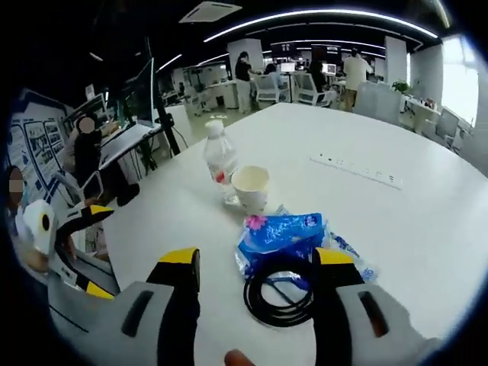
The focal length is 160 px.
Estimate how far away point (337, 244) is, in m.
0.22
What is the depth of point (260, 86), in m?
2.68
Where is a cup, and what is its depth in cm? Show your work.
Location: (249, 181)
Edges: (235, 190), (268, 190)
Size in the image = 268 − 235 = 33 px
Physical size ≈ 5.4 cm
Depth = focal length × physical size ÷ size in the image = 160 × 5.4 ÷ 33 = 26.2 cm
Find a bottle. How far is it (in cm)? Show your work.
Location: (219, 152)
Edges: (209, 168), (237, 157)
Size in the image = √((237 − 209)² + (168 − 157)²) = 30 px
Physical size ≈ 5.5 cm
Depth = focal length × physical size ÷ size in the image = 160 × 5.5 ÷ 30 = 29.3 cm
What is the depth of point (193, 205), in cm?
36.0
